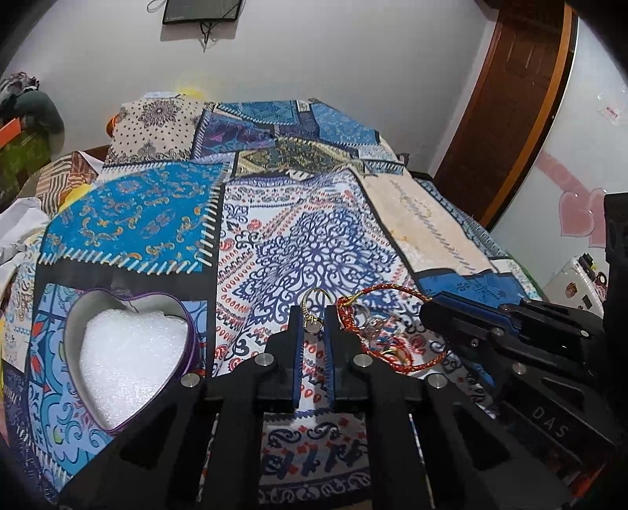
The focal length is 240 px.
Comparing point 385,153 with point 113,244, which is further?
point 385,153

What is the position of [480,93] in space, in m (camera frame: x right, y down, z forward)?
(1.394, -1.339, 1.329)

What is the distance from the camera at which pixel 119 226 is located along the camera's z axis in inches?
7.50

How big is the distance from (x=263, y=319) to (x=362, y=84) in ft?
5.517

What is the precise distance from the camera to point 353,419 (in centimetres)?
9.8

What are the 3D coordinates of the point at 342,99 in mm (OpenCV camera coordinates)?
(179, -1017, 1358)

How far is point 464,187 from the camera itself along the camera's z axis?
65.87 inches

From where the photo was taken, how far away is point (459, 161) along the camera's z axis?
1.706 metres

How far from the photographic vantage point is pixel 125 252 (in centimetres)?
17.7

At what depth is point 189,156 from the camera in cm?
43.5

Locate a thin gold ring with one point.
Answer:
[315, 300]

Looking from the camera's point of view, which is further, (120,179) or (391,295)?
(120,179)

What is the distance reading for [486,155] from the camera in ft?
4.598

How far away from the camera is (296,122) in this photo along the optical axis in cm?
66.0

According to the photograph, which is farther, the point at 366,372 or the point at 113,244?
the point at 113,244

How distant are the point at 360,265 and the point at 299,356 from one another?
0.106 m

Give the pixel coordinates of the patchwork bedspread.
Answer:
(306,235)

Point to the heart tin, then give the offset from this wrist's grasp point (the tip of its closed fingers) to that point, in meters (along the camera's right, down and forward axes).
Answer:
(130,353), offset (-0.116, 0.029, -0.022)

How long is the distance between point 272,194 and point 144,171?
0.209 m

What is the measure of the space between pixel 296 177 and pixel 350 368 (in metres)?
0.290
